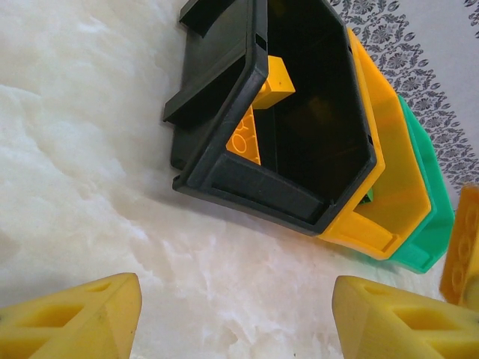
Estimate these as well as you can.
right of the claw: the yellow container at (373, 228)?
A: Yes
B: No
A: Yes
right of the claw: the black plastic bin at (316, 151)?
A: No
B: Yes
B: Yes
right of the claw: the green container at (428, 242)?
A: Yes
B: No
A: Yes
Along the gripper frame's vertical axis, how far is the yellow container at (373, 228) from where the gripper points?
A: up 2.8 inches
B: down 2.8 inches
B: down 2.8 inches
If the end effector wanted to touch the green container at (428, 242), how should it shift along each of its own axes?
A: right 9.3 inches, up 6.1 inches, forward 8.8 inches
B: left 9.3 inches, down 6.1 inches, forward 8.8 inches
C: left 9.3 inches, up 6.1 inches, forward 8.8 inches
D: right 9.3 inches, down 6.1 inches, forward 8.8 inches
D: right 9.3 inches, down 6.1 inches, forward 8.8 inches
